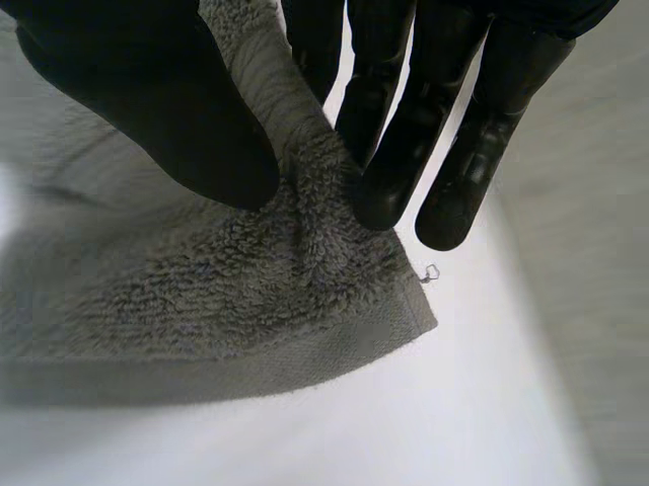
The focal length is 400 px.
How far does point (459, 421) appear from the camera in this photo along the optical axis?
15.74 inches

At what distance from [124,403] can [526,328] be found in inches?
22.00

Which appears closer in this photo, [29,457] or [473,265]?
[29,457]

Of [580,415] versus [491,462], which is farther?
[580,415]

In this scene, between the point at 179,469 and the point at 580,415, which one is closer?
the point at 179,469

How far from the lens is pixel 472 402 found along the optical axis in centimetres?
42.7

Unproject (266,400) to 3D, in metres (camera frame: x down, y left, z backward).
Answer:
(0.105, 0.036, -0.259)

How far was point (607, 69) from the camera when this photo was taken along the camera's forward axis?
0.487 m

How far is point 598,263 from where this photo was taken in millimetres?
516

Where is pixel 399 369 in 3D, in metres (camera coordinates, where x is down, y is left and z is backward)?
(0.116, -0.070, -0.359)

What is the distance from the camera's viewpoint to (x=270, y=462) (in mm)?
247

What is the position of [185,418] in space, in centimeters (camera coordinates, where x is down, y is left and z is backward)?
(10.0, 7.6, -22.2)

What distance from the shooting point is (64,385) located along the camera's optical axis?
7.40 inches

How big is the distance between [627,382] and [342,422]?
43.9 centimetres

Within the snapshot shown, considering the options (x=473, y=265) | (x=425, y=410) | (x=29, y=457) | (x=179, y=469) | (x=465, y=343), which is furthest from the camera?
(x=473, y=265)

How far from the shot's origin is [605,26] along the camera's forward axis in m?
0.484

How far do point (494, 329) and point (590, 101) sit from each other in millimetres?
316

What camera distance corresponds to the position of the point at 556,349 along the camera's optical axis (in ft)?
1.847

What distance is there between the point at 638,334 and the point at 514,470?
0.234 m

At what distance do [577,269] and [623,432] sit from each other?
0.220 meters

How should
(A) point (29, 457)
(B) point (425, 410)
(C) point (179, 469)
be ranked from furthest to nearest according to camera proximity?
(B) point (425, 410) → (C) point (179, 469) → (A) point (29, 457)

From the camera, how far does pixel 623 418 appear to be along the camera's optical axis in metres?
0.518

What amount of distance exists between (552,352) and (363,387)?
0.387 metres
